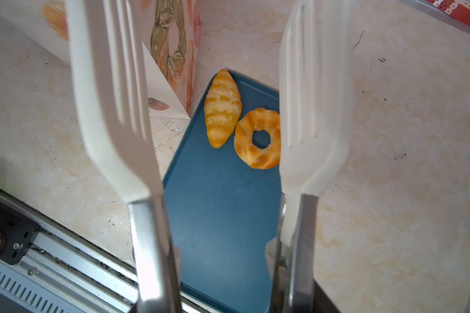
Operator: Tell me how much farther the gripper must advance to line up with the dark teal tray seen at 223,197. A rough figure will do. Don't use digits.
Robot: Twenty-two centimetres
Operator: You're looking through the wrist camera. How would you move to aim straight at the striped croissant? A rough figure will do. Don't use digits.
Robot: Left one centimetre, up two centimetres
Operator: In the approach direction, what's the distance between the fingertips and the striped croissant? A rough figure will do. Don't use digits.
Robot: Twenty-seven centimetres
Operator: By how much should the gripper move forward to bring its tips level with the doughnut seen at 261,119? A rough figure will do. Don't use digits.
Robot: Twenty-eight centimetres
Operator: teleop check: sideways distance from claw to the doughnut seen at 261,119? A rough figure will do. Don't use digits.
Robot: Right six centimetres
